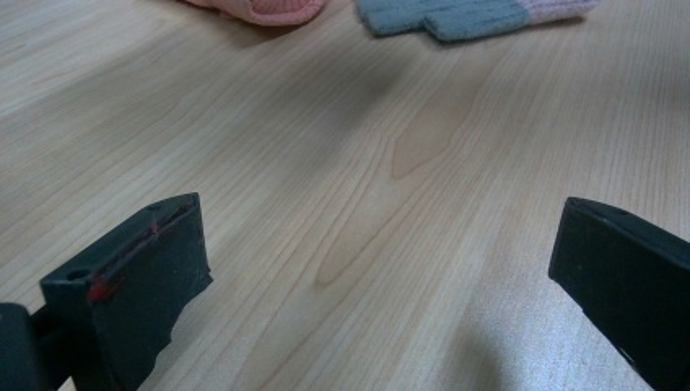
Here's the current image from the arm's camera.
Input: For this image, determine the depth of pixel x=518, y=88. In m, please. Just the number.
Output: 0.195
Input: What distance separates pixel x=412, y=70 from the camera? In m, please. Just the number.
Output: 0.210
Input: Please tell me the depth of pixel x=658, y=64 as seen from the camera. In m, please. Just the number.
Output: 0.206
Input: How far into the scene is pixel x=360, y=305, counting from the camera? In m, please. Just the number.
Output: 0.119
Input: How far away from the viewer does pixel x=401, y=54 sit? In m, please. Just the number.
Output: 0.222
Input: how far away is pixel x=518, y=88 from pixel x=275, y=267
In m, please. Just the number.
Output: 0.162
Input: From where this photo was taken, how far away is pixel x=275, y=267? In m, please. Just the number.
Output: 0.129
